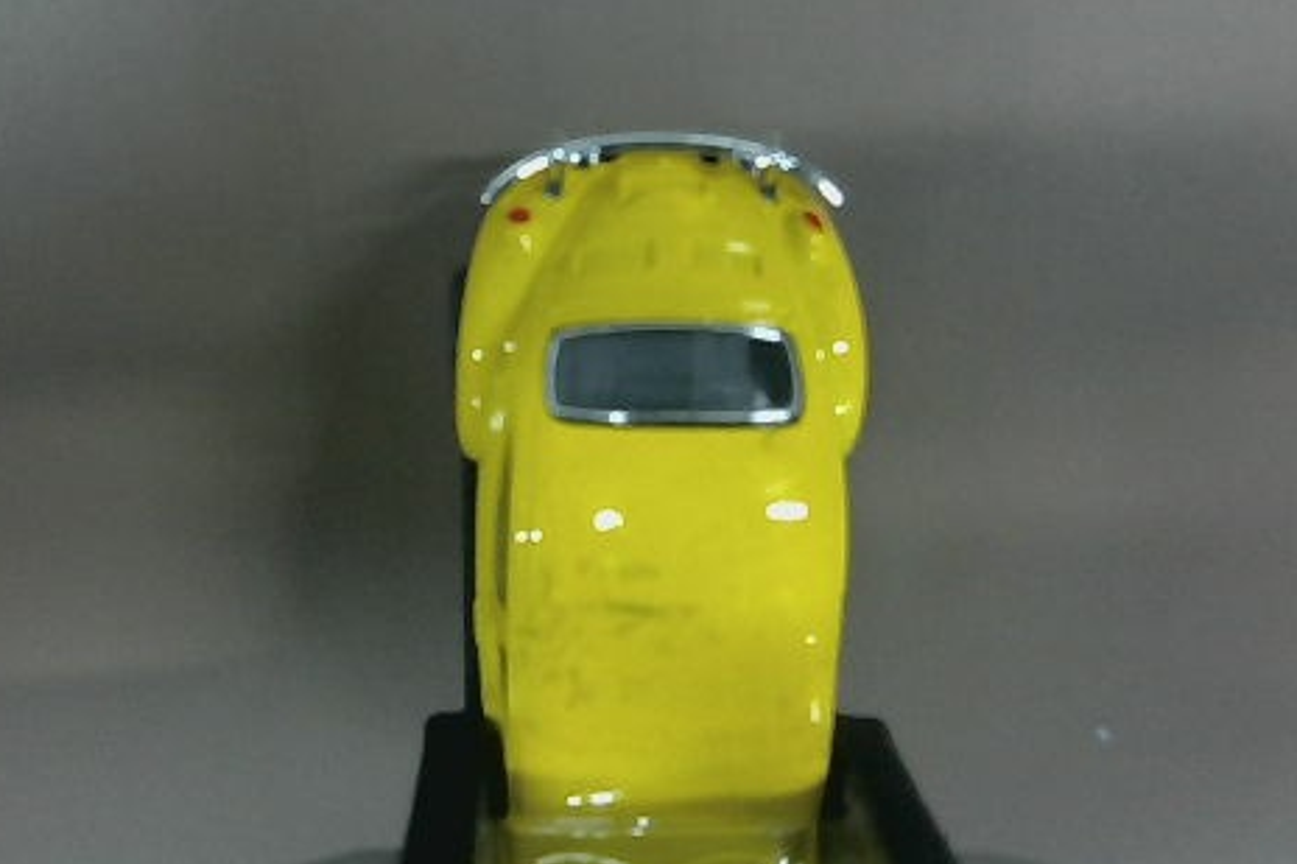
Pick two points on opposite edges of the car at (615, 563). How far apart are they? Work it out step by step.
Physical span ≈ 4.0 cm
Edge pixels: (473, 563), (845, 563)
Span in the image = 845 − 473 = 372 px
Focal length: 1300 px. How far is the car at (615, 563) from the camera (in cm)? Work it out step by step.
Distance from the camera = focal length × physical span ÷ span in the image = 1300 × 4.0 ÷ 372 = 14.0 cm
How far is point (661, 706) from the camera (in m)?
0.137
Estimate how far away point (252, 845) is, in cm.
19.8
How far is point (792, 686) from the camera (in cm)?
13.7
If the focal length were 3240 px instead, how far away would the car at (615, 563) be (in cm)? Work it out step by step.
Distance from the camera = focal length × physical span ÷ span in the image = 3240 × 4.0 ÷ 372 = 34.8 cm
